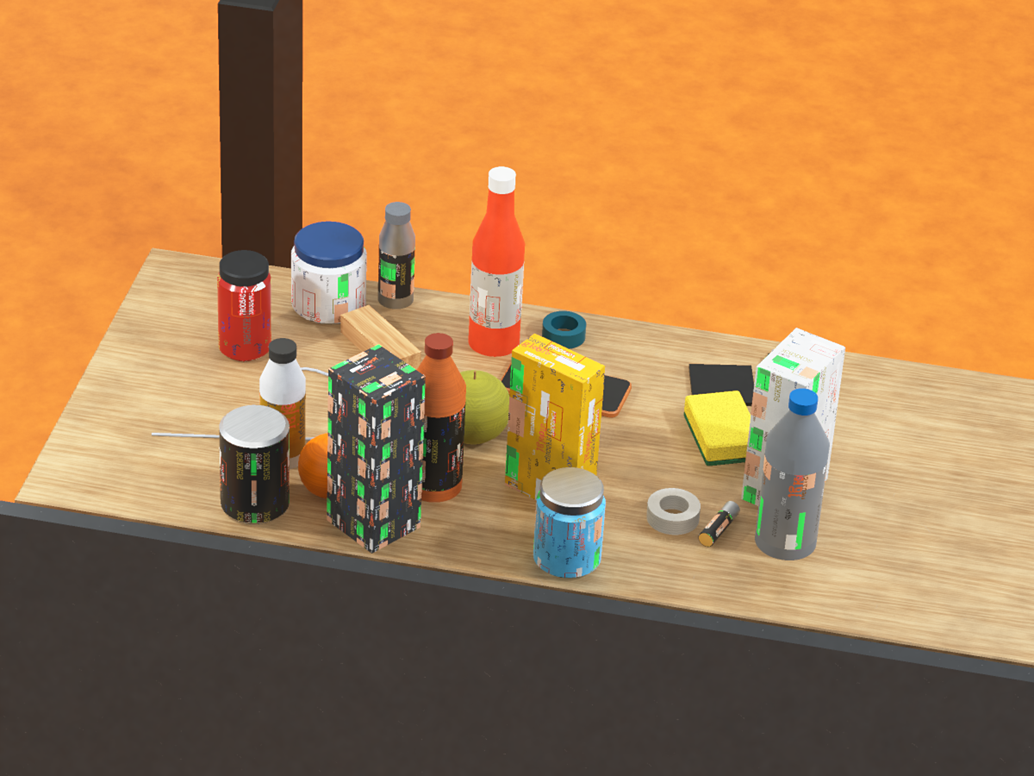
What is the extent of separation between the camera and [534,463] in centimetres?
318.8

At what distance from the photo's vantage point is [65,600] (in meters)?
2.904

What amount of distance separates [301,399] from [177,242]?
1.956 meters

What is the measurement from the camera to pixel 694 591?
310.4cm

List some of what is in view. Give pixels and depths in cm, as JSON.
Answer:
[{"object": "jar", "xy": [244, 305], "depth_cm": 334.5}, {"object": "bottle", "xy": [497, 272], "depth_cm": 335.8}]

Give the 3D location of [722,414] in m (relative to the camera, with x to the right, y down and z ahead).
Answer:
(0.230, 0.029, 3.311)

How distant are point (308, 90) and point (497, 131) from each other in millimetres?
377

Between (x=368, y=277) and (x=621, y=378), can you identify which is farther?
(x=368, y=277)

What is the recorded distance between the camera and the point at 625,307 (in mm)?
5004

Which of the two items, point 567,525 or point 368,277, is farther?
point 368,277

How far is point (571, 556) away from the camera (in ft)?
10.127

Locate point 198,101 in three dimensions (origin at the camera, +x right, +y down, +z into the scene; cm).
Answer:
(-59.1, -53.2, 548.5)

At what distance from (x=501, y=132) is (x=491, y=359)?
2.067 m

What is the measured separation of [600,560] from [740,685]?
1.195 ft

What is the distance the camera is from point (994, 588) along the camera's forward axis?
313.0 centimetres

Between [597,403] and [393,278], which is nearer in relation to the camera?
[597,403]

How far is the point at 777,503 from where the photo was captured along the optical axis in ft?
10.211

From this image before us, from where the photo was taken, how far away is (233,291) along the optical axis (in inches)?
131.33
